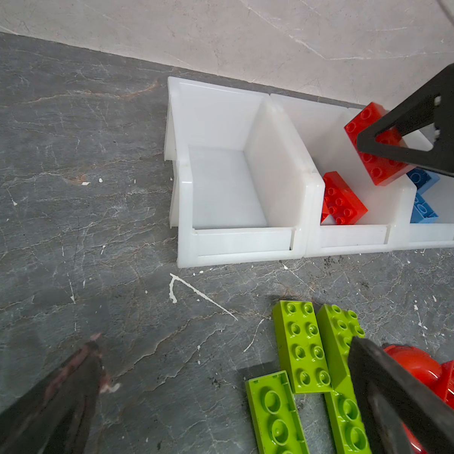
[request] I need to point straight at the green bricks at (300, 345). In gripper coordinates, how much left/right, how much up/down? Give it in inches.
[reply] 2 inches to the right; 4 inches down.
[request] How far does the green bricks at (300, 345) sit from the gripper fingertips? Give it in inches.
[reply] 5 inches.
